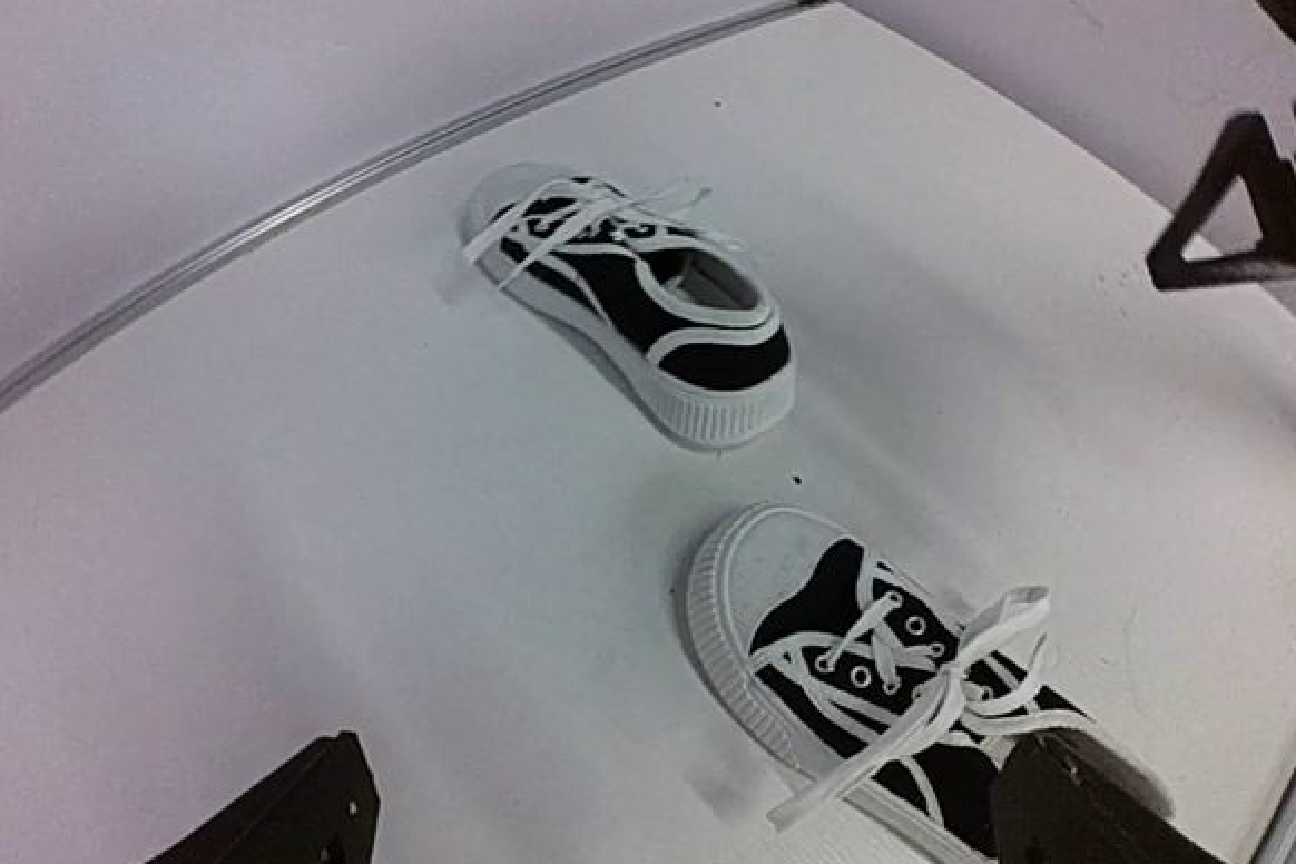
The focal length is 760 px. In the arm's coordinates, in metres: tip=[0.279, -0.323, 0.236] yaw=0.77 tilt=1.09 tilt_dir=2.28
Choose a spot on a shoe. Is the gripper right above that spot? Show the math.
Shoe: at (615, 268)
Spot straight below the gripper: (635, 853)
Error right in the image ≈ -0.023 m
Error up in the image ≈ 0.262 m
Image right, in the arm's axes = (cos(yaw), sin(yaw)) = (cos(0.77), sin(0.77)) = (0.718, 0.696)
Image up, in the arm's axes = (-sin(yaw), cos(yaw)) = (-0.696, 0.718)
Move = error right × image right + error up × image up = -0.023 × (0.718, 0.696) + 0.262 × (-0.696, 0.718) = (-0.199, 0.172) m
Goal = tip + move = (0.279, -0.323) + (-0.199, 0.172) = (0.080, -0.151) m
Length of the move = √((-0.199)² + 0.172²) = 0.263 m
Lined up (within 0.02 m)? 0.263 ≥ 0.02, so no
